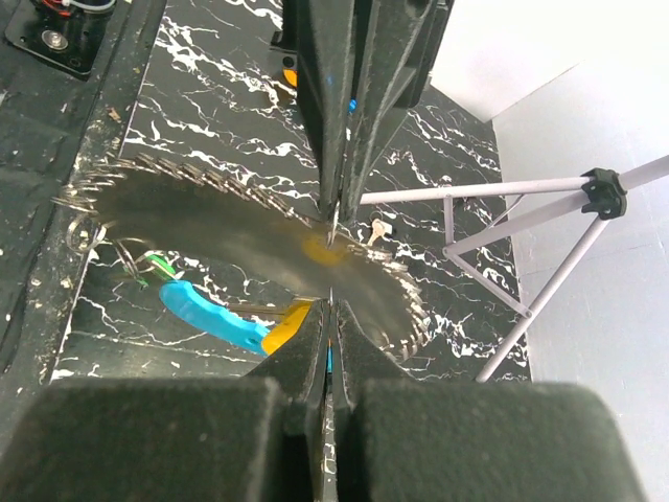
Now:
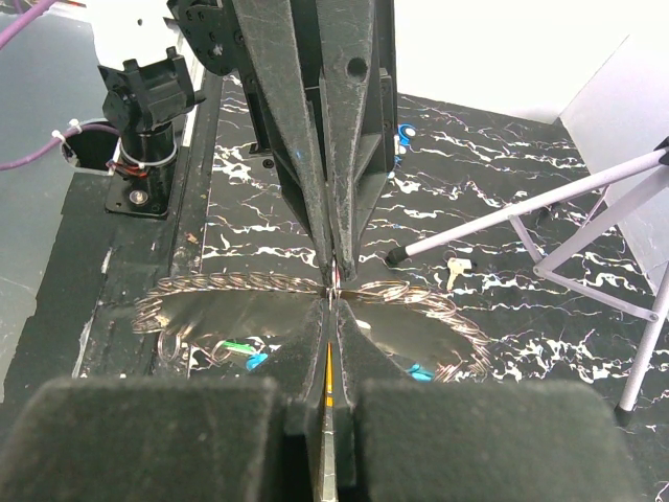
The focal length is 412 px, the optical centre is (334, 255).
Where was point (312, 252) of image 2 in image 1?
[248, 173]
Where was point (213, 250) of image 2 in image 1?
[140, 136]
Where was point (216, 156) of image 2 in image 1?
[163, 29]
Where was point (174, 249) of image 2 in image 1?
[89, 120]
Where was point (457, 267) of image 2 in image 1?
[379, 229]
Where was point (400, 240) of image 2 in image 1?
hidden
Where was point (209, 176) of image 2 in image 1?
[148, 49]
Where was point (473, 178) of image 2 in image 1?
[411, 149]
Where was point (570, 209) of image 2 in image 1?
[480, 206]
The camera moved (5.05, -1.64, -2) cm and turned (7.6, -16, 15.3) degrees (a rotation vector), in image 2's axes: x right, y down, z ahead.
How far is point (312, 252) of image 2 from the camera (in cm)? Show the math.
Match in image 1: (248, 173)
Lens distortion: small
Without the rotation = (248, 173) rotated by (-7.6, 16, -15.3) degrees = (353, 239)
Disparity in x = 353 - 312 = 41 px
Pixels from centre = 353 - 334 = 19 px
Depth = (focal length · move right - pixels from centre · move ahead) / disparity = (412 · 5.05 - 19 · (-2)) / 41 = (2080.6 - (-38)) / 41 = 2118.6 / 41 = 51.7 cm
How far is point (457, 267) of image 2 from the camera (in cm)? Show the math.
Match in image 1: (379, 229)
Lens distortion: small
Without the rotation = (379, 229) rotated by (-7.6, 16, -15.3) degrees = (499, 256)
Disparity in x = 499 - 457 = 42 px
Pixels from centre = 499 - 334 = 165 px
Depth = (focal length · move right - pixels from centre · move ahead) / disparity = (412 · 5.05 - 165 · (-2)) / 42 = (2080.6 - (-330)) / 42 = 2410.6 / 42 = 57.4 cm
